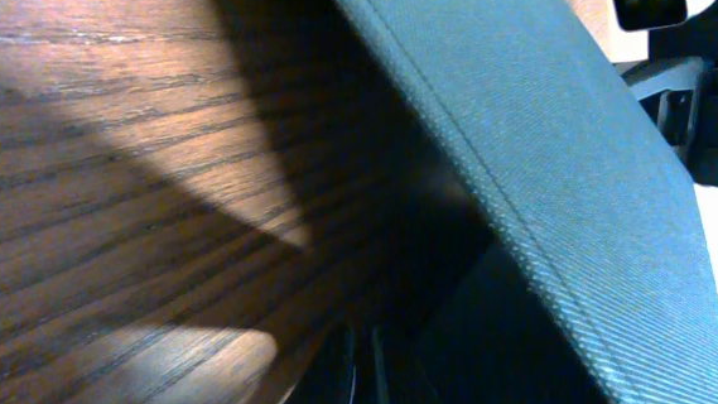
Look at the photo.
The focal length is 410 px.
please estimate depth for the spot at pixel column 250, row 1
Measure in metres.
Maybe 0.09 metres.
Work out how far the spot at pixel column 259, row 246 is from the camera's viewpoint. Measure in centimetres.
About 9 centimetres.
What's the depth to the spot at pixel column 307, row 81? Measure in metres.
I'd estimate 0.10 metres.
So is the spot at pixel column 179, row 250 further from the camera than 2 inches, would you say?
yes
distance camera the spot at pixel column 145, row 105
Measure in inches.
The spot at pixel column 145, row 105 sits about 3 inches away.
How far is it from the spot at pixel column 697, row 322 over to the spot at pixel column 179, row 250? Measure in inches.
It comes to 4 inches.
